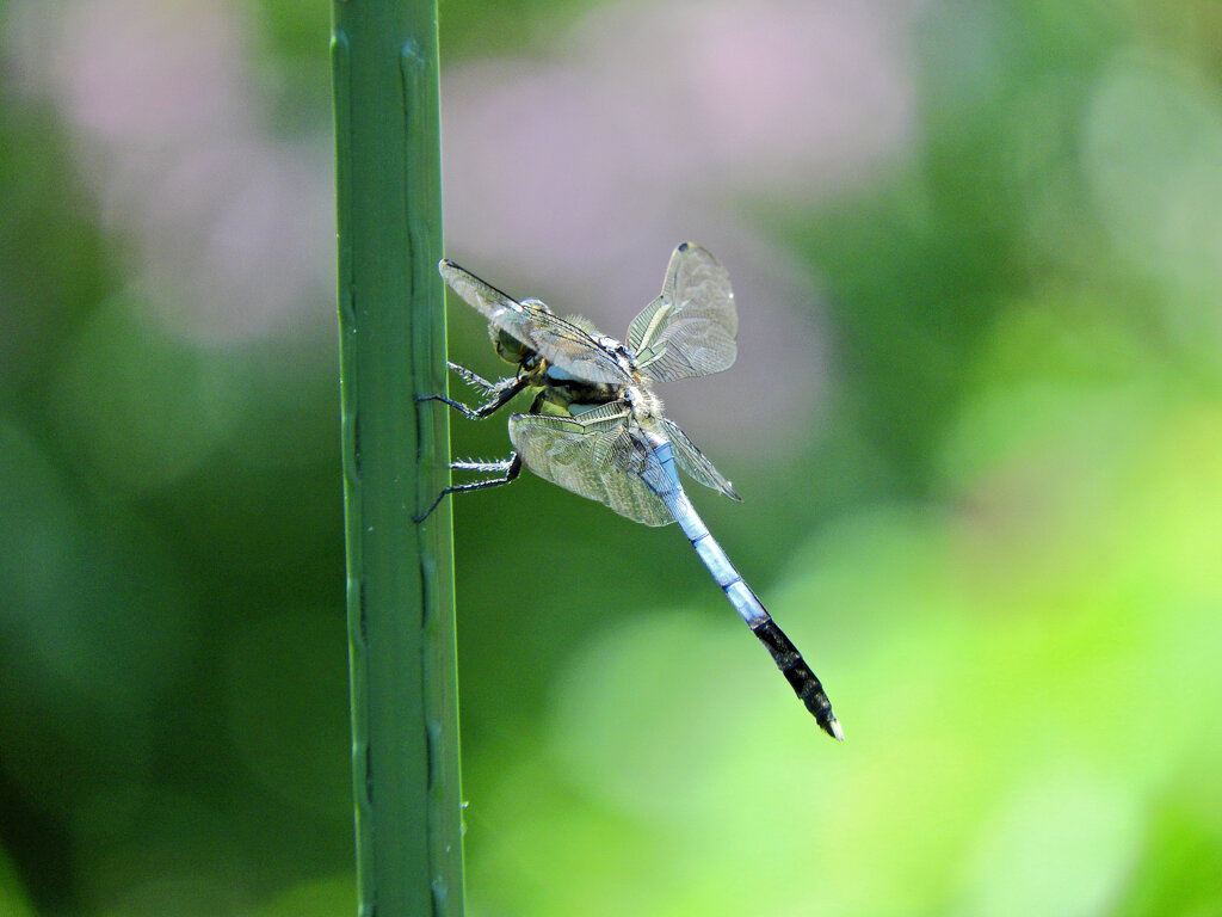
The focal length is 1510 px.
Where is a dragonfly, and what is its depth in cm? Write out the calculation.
Position in the image: (622, 418)
Opposite edges: (450, 260), (843, 737)
Span in the image = √((843 - 450)² + (737 - 260)²) = 618 px
True span ≈ 6.2 cm
Distance = focal length × true span / span in the image = 1510 × 6.2 / 618 = 15.1 cm
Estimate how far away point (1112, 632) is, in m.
0.187
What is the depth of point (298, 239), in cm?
21.2
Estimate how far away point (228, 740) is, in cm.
20.2
